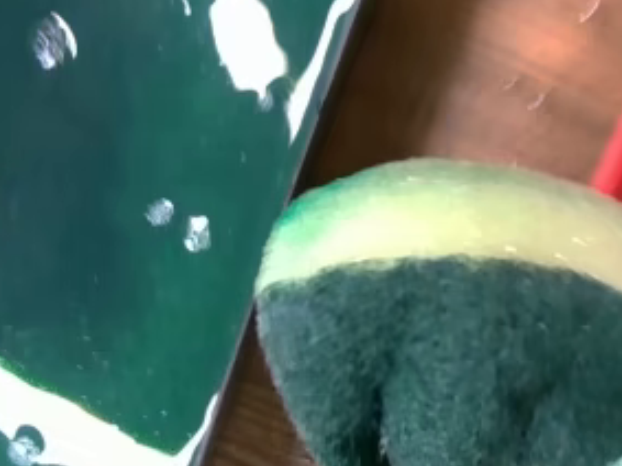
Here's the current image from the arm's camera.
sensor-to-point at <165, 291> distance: 7 inches
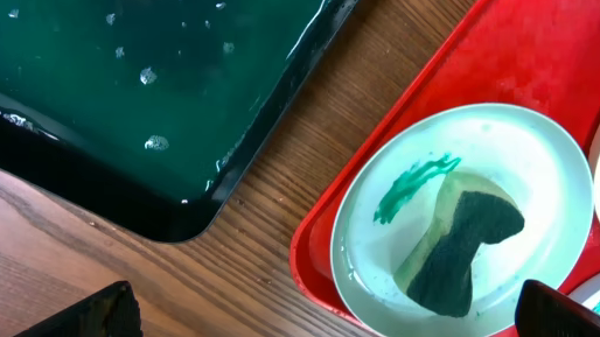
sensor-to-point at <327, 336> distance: 11 inches
